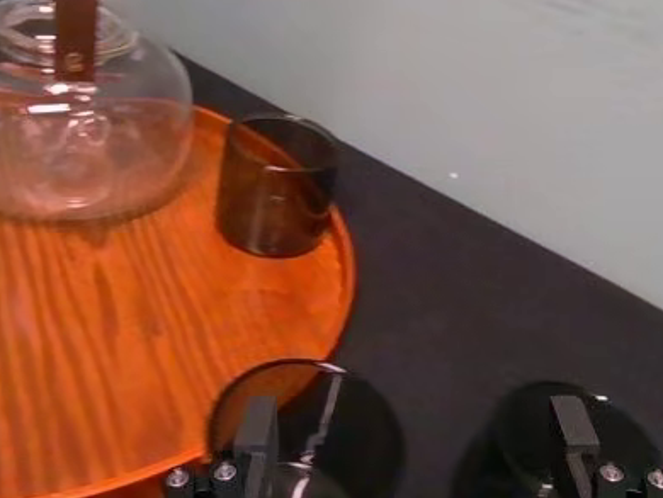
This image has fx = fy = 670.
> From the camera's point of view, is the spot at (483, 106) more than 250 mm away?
Yep
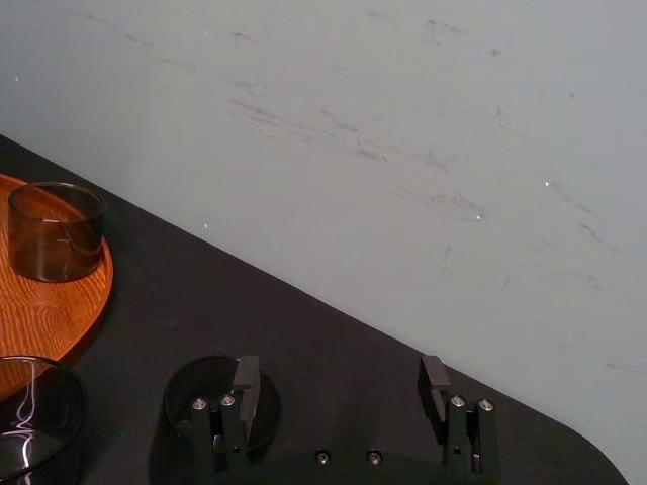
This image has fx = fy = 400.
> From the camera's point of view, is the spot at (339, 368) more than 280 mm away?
Yep
